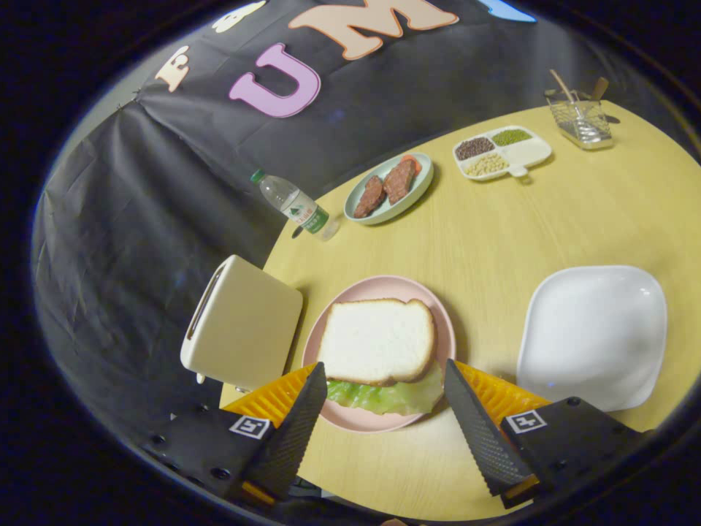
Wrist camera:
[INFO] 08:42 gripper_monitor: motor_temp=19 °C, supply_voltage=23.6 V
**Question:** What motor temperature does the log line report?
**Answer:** The log line reports a motor temperature of 19 °C.

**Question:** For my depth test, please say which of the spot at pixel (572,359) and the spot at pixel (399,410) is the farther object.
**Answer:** spot at pixel (399,410)

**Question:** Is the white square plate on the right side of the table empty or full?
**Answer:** Empty

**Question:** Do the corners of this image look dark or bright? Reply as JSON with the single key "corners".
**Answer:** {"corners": "dark"}

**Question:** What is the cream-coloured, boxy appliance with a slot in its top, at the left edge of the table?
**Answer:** A toaster

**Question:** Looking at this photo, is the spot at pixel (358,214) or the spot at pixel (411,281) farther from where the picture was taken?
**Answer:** spot at pixel (358,214)

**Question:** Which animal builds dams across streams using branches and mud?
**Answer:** The beaver

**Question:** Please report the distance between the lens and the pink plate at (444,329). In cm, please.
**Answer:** 20.8

